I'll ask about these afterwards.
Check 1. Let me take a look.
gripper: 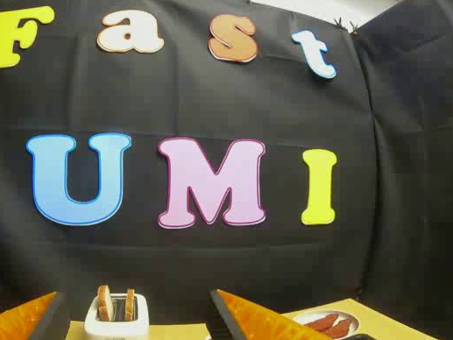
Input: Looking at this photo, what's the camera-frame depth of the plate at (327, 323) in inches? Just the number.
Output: 25.7
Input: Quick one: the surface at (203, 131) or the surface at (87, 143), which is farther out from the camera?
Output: surface at (203, 131)
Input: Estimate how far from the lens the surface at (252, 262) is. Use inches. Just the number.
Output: 34.4
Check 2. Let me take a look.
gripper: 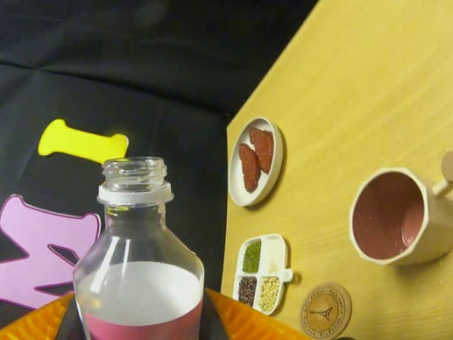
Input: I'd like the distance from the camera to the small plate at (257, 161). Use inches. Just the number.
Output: 27.0
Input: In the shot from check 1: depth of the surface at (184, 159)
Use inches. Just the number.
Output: 32.8
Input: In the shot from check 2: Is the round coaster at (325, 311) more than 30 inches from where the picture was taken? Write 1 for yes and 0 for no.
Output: 0
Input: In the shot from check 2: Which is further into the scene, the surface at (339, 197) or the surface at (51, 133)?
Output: surface at (51, 133)
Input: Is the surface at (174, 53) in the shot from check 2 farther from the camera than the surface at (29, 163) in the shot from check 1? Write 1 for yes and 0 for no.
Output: 1
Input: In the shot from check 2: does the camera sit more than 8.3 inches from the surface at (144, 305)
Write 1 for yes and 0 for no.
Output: 0
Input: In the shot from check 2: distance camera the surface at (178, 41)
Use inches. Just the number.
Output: 36.4
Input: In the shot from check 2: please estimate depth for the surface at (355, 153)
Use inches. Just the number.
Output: 16.1
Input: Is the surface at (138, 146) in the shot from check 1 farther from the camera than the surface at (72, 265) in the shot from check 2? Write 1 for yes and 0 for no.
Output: 1
